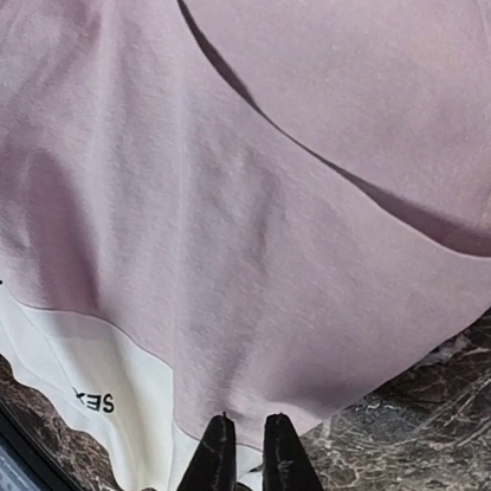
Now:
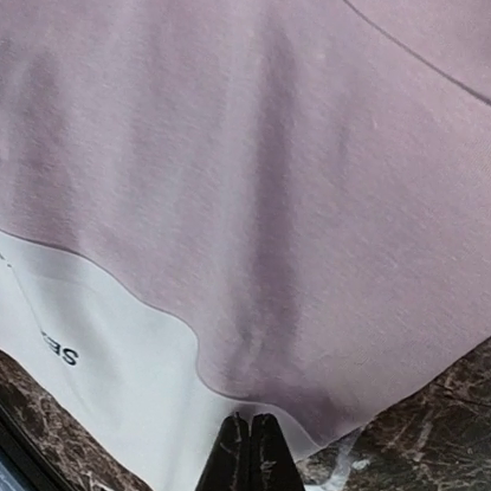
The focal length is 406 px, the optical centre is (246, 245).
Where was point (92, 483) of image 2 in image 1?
[101, 486]
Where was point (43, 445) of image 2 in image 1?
[60, 458]
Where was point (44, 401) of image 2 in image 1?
[55, 419]
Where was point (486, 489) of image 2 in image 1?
[399, 473]
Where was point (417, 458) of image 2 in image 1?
[327, 445]
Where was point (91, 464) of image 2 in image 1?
[97, 469]
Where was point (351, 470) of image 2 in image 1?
hidden
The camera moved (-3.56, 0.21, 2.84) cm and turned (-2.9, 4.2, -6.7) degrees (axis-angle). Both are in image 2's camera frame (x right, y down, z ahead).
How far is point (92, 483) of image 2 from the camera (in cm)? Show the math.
Match in image 1: (101, 486)
Lens distortion: too large to triangulate
Depth by eye ≈ 15.0 cm
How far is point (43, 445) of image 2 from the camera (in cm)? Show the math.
Match in image 1: (60, 458)
Lens distortion: too large to triangulate
Depth by eye ≈ 15.8 cm
